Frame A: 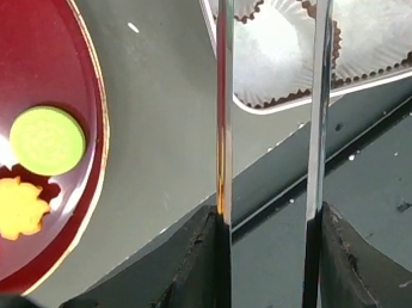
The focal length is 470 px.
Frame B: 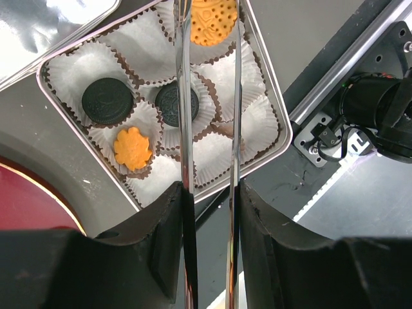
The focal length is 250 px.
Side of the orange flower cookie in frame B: left.
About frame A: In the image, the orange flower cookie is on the left.
